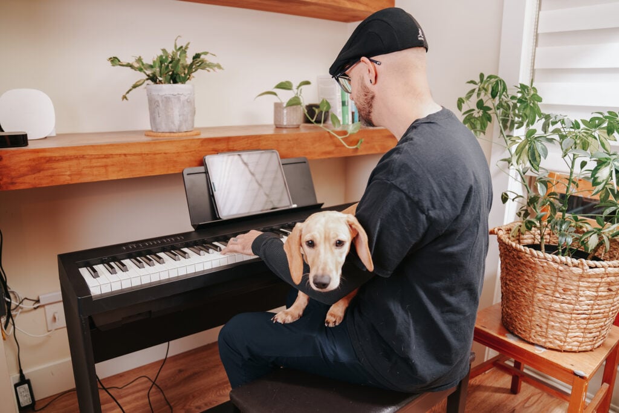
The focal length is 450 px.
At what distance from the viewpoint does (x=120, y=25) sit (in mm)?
1837

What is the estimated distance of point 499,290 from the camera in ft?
6.97

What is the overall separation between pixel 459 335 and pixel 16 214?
1.65 m

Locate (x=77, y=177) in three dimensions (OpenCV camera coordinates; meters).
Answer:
(-0.72, -0.09, 1.42)

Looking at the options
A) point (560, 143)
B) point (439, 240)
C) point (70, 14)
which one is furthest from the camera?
point (70, 14)

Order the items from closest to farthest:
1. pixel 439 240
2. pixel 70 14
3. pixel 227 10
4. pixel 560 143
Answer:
1. pixel 439 240
2. pixel 560 143
3. pixel 70 14
4. pixel 227 10

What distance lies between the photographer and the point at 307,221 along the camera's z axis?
105 centimetres

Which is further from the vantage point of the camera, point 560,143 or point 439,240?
point 560,143

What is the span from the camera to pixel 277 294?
2.13 m

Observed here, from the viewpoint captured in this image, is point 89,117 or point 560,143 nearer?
point 560,143

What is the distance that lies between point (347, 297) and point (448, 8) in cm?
158

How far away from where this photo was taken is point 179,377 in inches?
83.5

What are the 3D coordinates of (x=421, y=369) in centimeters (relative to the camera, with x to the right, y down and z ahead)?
(26, 39, 108)

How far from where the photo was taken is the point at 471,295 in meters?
1.10

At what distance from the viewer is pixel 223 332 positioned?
4.41ft

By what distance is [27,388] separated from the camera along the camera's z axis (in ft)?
6.08

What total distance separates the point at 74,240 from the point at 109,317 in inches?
31.8

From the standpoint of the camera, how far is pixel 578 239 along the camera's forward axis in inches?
61.4

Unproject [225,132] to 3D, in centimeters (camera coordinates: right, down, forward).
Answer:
(-35, -30, 188)

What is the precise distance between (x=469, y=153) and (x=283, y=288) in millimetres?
1261

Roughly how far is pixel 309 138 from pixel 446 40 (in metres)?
0.83

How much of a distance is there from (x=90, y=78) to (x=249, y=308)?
3.79 feet

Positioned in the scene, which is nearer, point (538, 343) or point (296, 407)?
point (296, 407)
